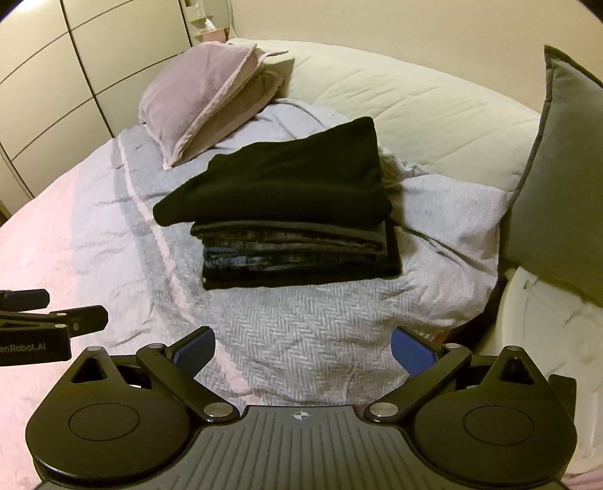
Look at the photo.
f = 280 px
**Pick the farther one: the surface at x=345, y=217 or the surface at x=216, y=414.**
The surface at x=345, y=217

**Compute the depth of the padded cream headboard near x=415, y=102 in camera coordinates.**
About 50.6 cm

**I need the actual distance from the padded cream headboard near x=415, y=102 to the surface at x=317, y=154, not the on-screen one.**
About 27.7 cm

**I'm checking: the surface at x=317, y=154 further than 92 cm from the camera? (yes/no)**
No

**What's the distance between the surface at x=216, y=414 and the surface at x=375, y=333?**
About 35.6 cm

**How far away from the viewer does the surface at x=276, y=193 sit?**
About 39.8 cm

**Give an estimate of the distance between the surface at x=375, y=313 and the surface at x=276, y=193.**
About 22.3 cm

